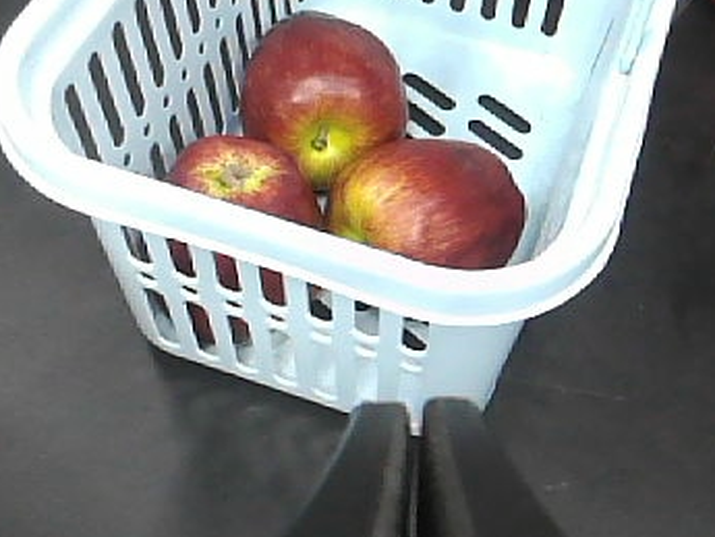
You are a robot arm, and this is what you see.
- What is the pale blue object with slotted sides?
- A plastic basket
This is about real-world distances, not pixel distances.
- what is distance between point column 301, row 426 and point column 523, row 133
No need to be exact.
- approx. 0.18 metres
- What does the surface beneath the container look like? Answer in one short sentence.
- It is a plain, dark grey surface.
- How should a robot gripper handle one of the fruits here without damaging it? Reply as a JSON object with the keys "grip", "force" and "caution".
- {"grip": "close around opposite sides of the fruit", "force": "gentle but firm", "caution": "avoid squeezing hard or dropping it, as it can bruise"}
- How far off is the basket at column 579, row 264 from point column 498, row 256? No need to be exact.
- approx. 0.12 metres
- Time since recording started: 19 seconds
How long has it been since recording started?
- 19 seconds
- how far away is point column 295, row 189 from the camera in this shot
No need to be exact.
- approx. 0.37 metres
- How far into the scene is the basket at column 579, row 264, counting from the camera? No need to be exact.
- approx. 0.27 metres
